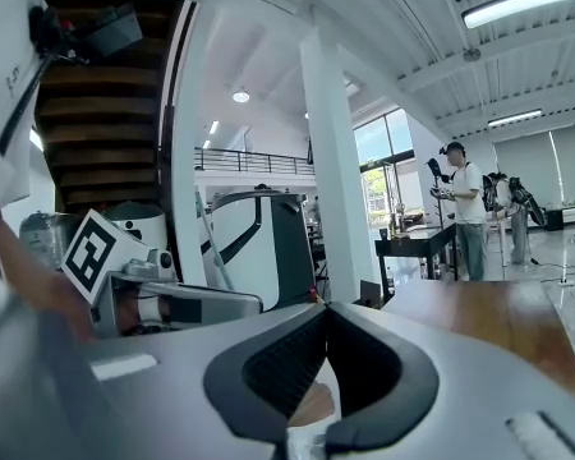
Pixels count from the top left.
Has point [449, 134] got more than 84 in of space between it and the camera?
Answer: Yes.
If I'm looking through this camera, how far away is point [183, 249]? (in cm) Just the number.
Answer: 83.4
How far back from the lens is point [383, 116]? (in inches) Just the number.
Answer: 216.7
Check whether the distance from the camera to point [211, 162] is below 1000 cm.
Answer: Yes.
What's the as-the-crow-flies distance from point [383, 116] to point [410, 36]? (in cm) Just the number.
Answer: 526.2
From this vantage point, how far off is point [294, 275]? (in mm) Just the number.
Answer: 1350
